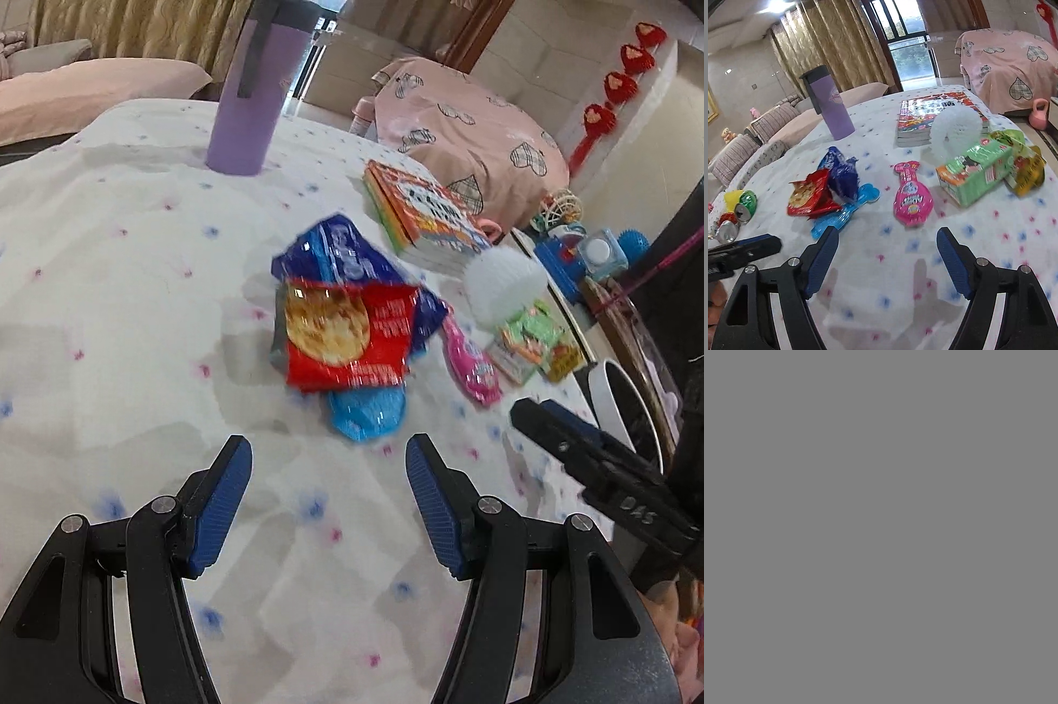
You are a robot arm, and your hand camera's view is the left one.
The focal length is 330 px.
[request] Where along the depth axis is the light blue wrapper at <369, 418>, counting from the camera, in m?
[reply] 0.173m
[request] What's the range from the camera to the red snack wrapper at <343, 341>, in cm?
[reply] 15.5cm
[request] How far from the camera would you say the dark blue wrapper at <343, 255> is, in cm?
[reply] 19.4cm
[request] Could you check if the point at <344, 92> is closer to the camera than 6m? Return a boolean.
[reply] True
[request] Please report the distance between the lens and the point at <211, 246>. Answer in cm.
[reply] 21.2cm
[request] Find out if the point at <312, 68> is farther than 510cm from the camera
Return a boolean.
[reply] False
